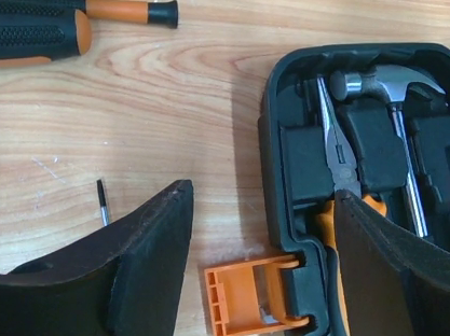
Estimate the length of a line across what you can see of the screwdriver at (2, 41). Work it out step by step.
True size ≈ 2.9 cm
Opposite edges: (2, 2), (2, 66)
Size in the image = 66 - 2 = 64 px
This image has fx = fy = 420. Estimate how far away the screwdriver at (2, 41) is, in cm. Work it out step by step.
Distance from the camera = focal length × true size / size in the image = 420 × 2.9 / 64 = 19.0 cm
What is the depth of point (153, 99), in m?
0.232
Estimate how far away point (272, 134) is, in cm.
21.7
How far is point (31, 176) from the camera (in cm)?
20.5
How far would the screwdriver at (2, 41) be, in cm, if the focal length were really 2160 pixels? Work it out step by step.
Distance from the camera = focal length × true size / size in the image = 2160 × 2.9 / 64 = 97.9 cm
